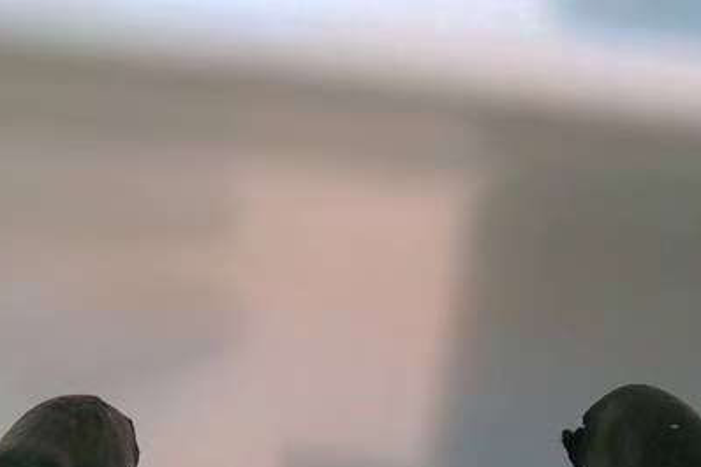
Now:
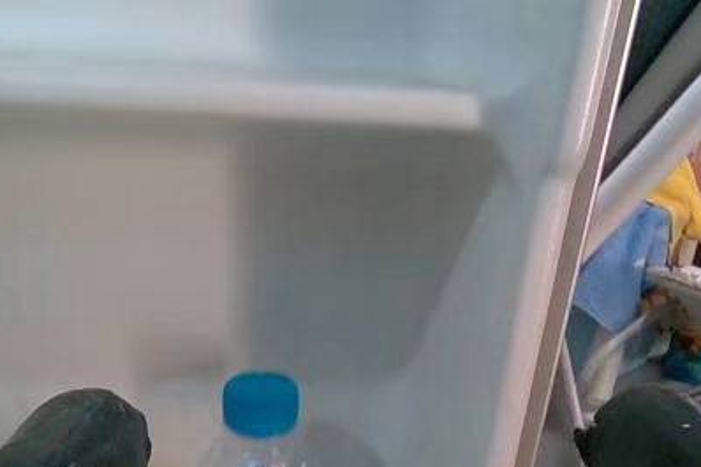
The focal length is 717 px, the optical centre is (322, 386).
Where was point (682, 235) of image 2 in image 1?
out of view
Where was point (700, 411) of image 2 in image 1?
on the gripper
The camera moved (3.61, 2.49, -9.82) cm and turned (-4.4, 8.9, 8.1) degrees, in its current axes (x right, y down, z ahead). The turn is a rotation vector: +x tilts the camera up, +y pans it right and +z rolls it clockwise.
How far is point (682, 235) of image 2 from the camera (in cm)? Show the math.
Match in image 1: out of view, so can't triangulate
Estimated depth ≈ 124.1 cm
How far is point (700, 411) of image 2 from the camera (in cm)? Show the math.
Match in image 1: it moves with the camera, so can't triangulate
Estimated depth ≈ 8.8 cm
